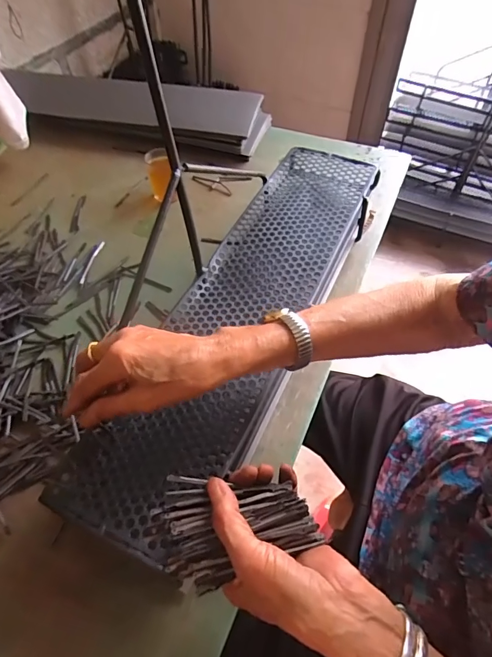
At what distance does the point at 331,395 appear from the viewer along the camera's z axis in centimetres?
60.0

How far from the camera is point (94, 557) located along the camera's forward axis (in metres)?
0.404

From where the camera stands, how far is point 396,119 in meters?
1.558

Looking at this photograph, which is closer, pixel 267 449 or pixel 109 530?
pixel 109 530

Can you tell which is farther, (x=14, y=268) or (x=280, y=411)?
(x=14, y=268)

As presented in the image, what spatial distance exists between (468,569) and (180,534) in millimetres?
207

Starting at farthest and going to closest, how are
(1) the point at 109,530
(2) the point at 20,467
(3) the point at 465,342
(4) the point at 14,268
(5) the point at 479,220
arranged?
(5) the point at 479,220 > (4) the point at 14,268 > (2) the point at 20,467 > (3) the point at 465,342 > (1) the point at 109,530

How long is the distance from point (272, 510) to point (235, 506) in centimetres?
3.1

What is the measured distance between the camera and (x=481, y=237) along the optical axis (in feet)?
4.814

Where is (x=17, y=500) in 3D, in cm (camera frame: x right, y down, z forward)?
(-24.4, 18.3, 43.8)

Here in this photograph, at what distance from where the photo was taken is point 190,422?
1.356 feet

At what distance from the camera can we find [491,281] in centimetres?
31.2

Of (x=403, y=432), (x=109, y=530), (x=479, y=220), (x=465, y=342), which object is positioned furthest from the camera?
(x=479, y=220)

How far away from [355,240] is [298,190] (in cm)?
12.5

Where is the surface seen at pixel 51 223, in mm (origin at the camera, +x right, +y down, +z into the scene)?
(-344, -186, 727)

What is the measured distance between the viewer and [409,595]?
354 mm

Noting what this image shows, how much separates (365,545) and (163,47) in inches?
67.80

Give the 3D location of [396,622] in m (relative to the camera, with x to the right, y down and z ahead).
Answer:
(0.094, 0.184, 0.257)

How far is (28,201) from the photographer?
2.453 feet

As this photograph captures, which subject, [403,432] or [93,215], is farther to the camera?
[93,215]

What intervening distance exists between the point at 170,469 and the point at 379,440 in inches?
11.28

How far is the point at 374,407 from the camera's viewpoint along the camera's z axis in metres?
0.563

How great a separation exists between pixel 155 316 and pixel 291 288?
0.214 metres
